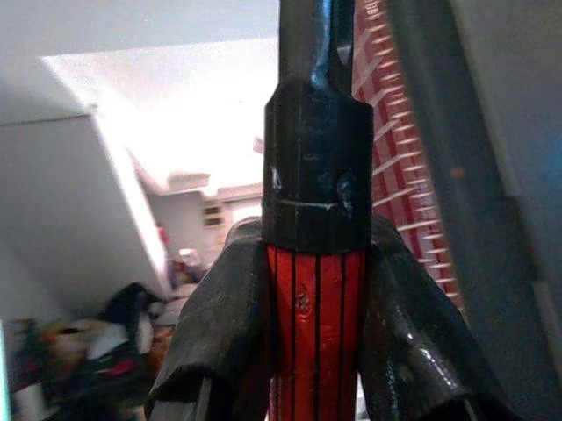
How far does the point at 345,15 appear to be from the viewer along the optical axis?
0.062m

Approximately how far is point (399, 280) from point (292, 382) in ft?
0.103

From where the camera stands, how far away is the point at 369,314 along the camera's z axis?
65mm

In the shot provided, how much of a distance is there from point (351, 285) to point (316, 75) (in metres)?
0.039

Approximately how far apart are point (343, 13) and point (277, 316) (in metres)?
0.057

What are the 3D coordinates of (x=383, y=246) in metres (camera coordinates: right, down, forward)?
(0.019, 0.007, 0.069)

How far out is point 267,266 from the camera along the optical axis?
0.069 meters

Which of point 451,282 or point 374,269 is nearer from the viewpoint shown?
point 374,269

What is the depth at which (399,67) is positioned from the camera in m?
0.566

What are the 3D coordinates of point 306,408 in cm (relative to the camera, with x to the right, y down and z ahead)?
(0.5, 4.1, 7.4)

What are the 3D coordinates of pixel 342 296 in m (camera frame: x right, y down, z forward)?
(0.011, 0.016, 0.068)

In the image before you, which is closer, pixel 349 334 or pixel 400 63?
pixel 349 334

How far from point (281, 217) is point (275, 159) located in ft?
0.035

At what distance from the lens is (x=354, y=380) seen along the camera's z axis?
0.241 ft

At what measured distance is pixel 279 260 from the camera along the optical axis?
0.226 ft

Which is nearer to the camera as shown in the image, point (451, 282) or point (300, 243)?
point (300, 243)

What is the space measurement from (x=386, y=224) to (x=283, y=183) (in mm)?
28

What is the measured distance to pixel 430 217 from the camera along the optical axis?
53.5 cm

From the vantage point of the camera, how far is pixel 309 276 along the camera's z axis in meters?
0.067

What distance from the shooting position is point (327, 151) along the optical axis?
6.3cm
